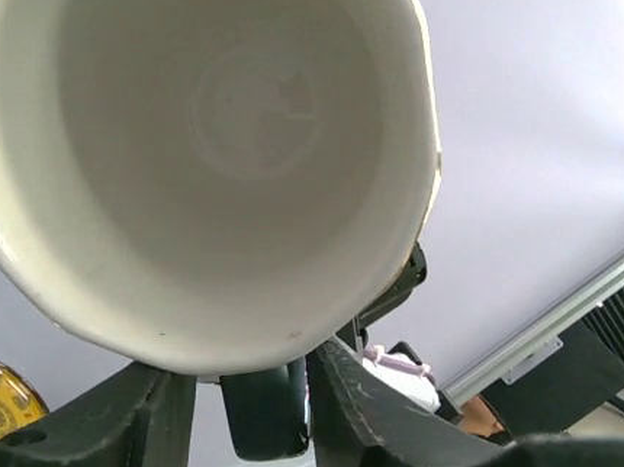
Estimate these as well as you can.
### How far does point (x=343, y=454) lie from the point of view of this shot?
About 9.4 cm.

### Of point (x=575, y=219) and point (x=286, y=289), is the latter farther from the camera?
Nope.

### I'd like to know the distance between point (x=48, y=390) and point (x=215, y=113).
About 72.9 cm.

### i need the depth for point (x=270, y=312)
About 11.5 cm.

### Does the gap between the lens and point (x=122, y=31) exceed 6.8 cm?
Yep.

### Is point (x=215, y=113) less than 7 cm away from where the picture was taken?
Nope.

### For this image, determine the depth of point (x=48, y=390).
About 73.5 cm.

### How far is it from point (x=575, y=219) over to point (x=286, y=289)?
About 80.6 cm.

